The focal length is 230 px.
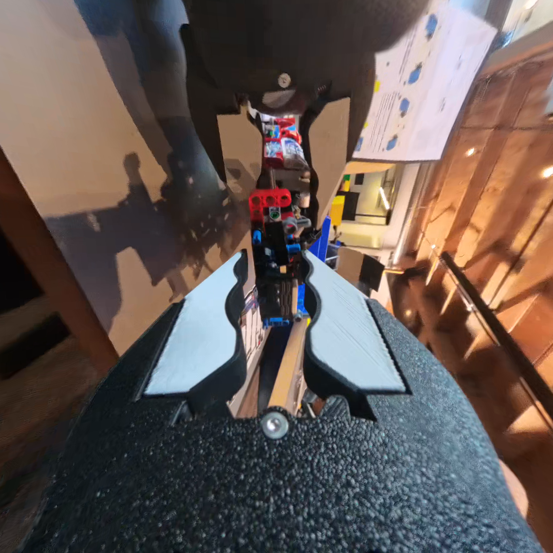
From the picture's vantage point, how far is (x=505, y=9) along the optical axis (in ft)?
13.675

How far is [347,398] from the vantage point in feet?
0.211

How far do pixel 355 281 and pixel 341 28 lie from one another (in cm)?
220.5

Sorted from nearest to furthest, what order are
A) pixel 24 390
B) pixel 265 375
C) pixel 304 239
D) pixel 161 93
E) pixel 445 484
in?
1. pixel 445 484
2. pixel 161 93
3. pixel 304 239
4. pixel 265 375
5. pixel 24 390

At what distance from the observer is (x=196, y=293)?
0.321 ft

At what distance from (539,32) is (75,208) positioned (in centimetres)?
547.6

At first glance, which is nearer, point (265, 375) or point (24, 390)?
point (265, 375)

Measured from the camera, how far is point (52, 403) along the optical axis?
0.755m

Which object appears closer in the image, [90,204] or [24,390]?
[90,204]

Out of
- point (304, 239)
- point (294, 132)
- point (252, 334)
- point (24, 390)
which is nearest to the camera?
point (304, 239)

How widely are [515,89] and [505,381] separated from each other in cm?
470.0

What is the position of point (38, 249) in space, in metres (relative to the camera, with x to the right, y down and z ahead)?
(-0.114, -0.013, 0.111)

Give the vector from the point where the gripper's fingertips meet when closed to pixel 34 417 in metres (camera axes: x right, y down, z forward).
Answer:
(-0.738, 0.443, 0.554)

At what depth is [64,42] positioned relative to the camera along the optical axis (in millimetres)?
100

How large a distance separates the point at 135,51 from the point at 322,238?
2.073 feet

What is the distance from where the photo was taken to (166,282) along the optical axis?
0.184 m

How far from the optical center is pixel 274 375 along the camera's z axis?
19.87 inches

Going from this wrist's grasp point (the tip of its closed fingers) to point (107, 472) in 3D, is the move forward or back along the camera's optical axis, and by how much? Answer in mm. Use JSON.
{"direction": "back", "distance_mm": 106}

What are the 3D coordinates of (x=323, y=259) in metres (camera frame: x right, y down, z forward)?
(0.150, -0.053, 0.735)

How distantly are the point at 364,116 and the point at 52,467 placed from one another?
1.218 meters

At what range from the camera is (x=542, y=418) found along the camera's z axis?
2306mm

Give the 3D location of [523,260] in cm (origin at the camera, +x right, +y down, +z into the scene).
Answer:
(358.3, -23.6, 336.2)

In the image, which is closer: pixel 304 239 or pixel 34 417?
pixel 304 239

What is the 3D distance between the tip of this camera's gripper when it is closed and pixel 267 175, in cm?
5.6

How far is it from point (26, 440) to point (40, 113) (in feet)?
3.399

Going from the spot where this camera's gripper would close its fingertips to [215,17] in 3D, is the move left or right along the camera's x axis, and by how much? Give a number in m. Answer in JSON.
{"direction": "left", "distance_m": 0.025}

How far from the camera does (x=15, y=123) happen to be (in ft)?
0.291
